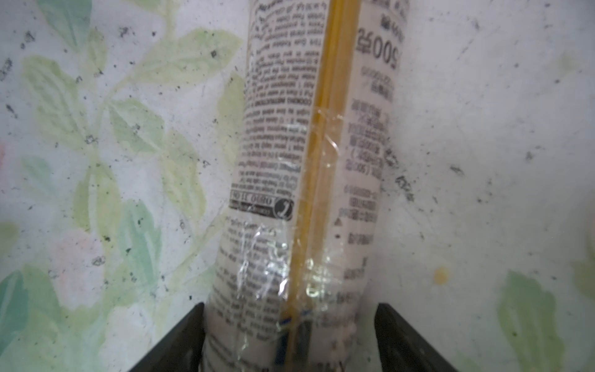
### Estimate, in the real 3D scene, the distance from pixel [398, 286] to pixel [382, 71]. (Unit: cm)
About 9.1 cm.

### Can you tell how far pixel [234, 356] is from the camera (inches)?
2.9 in or so.

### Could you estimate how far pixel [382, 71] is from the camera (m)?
About 0.080 m from the camera.

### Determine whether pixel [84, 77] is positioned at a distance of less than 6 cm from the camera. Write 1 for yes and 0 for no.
0

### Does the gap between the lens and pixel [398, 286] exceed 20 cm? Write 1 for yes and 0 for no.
0

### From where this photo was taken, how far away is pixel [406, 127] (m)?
I'd say 0.105 m.

